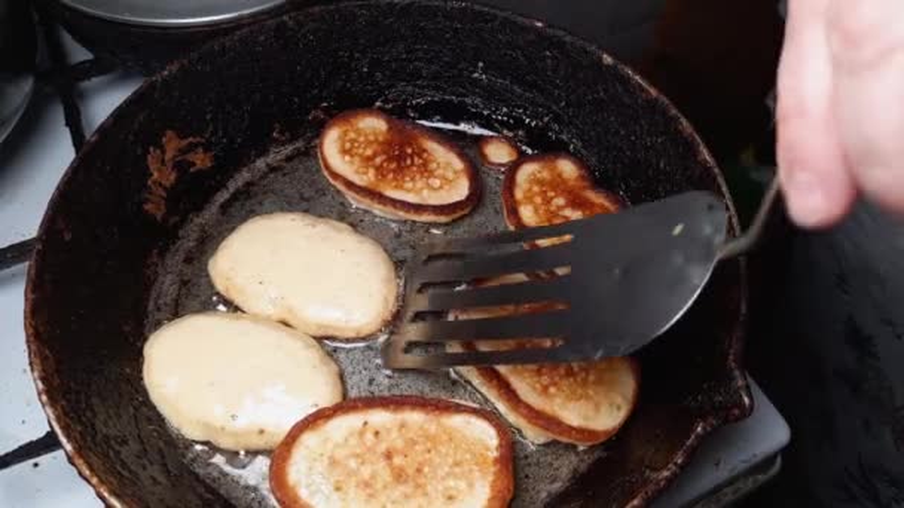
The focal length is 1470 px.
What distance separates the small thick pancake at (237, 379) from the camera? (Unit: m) In camera coordinates, the small thick pancake at (237, 379) has a depth of 0.535 m.
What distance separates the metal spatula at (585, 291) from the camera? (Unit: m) In camera coordinates, the metal spatula at (585, 291) has a depth of 0.474 m.
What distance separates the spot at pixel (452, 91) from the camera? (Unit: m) In camera coordinates, the spot at pixel (452, 91) has a depth of 0.628 m.
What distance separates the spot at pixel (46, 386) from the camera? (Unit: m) In camera coordinates, the spot at pixel (46, 386) has a depth of 0.487 m.
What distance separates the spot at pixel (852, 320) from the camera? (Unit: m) In camera coordinates, the spot at pixel (852, 320) has a depth of 0.633 m.
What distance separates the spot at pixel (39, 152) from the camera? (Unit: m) In camera coordinates, the spot at pixel (39, 152) has a depth of 0.596 m.
